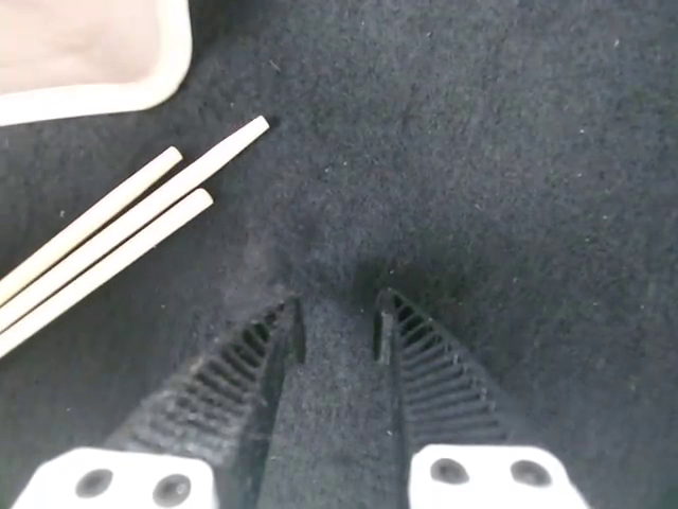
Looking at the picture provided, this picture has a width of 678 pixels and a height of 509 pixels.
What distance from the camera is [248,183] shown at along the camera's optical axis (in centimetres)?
14.4

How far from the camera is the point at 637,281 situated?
0.131m

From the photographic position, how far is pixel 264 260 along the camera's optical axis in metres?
0.145

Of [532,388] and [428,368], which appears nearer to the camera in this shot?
[428,368]

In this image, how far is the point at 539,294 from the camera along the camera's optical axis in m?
0.135

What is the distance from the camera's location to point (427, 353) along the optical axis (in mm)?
108

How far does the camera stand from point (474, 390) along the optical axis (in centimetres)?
9.7

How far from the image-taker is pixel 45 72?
0.147m

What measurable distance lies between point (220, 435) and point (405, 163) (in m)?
0.089

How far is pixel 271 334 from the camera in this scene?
10.8 centimetres

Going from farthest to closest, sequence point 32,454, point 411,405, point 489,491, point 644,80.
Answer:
point 32,454 → point 644,80 → point 411,405 → point 489,491

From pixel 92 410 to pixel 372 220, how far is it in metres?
0.109

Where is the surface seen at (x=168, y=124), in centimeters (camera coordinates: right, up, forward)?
(-5.0, 3.7, 14.7)

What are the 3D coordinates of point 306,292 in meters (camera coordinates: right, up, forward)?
(-0.008, -0.013, 0.144)

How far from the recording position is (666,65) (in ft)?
0.417

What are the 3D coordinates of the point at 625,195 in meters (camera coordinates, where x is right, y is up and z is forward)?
(0.079, 0.014, 0.130)

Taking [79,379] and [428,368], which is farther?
[79,379]

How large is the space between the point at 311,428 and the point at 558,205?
97 millimetres

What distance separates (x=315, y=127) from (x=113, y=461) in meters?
0.100

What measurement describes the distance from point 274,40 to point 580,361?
126 mm

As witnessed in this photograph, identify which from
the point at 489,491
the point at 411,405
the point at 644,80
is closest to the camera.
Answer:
the point at 489,491

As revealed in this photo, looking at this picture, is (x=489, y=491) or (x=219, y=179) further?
(x=219, y=179)

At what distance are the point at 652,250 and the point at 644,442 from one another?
5.3 cm
